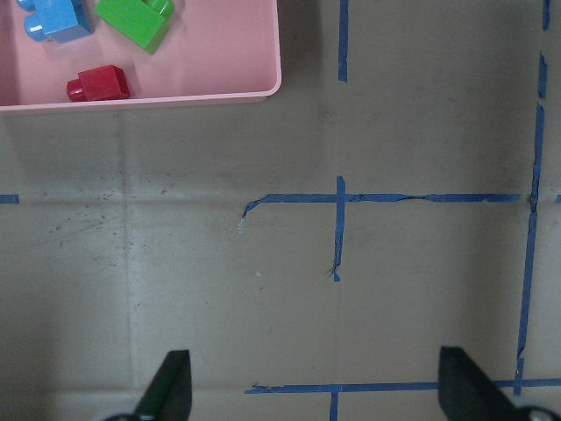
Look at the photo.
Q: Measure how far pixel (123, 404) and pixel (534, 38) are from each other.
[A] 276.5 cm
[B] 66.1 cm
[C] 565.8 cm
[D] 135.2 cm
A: B
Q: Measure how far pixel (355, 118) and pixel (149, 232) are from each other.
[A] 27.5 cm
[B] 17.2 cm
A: A
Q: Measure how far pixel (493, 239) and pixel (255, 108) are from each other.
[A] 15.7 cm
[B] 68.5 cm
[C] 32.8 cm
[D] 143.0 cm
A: C
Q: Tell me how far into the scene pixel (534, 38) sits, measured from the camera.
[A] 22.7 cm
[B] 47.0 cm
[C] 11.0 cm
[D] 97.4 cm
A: B
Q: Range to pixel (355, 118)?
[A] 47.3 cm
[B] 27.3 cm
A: A
